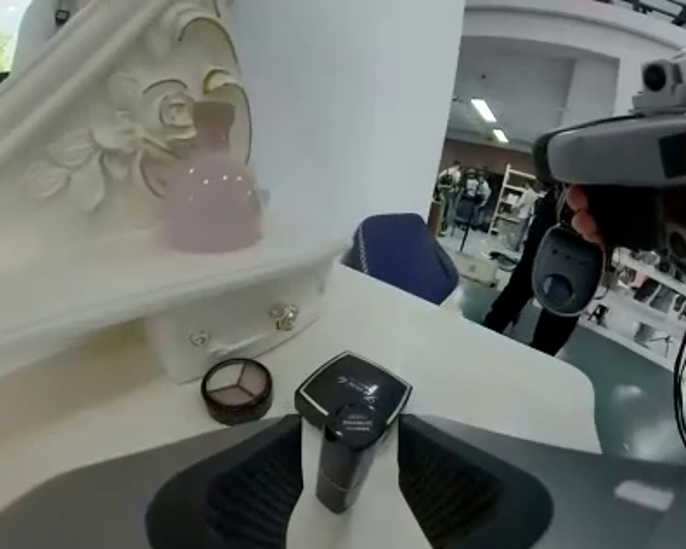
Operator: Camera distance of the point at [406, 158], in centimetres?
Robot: 61.8 centimetres
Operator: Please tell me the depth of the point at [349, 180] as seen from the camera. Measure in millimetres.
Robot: 475 millimetres
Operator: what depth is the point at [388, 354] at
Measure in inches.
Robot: 9.4 inches
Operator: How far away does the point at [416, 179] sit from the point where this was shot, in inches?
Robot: 27.6 inches
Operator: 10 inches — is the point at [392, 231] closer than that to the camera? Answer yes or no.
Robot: no
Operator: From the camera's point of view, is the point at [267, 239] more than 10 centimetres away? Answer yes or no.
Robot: yes
